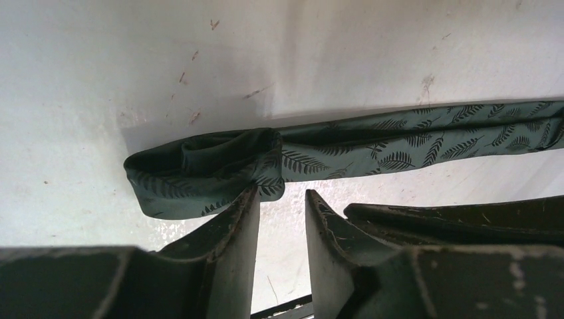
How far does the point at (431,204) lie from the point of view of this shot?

32 cm

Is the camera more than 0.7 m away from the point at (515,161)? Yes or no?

No

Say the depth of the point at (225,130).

15 cm

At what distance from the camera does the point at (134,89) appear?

12 cm

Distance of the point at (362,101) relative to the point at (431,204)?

20 cm

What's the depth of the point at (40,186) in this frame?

13 cm

